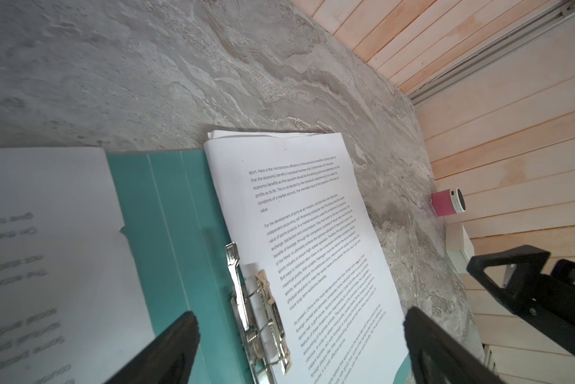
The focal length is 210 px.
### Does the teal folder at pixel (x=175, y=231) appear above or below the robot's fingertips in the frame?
The teal folder at pixel (x=175, y=231) appears above the robot's fingertips in the frame.

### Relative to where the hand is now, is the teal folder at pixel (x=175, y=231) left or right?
From what I can see, left.

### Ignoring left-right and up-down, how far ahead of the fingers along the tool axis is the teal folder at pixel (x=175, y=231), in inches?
2.4 in forward.

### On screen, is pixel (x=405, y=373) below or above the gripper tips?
Pixel (x=405, y=373) appears below the gripper tips in the photo.

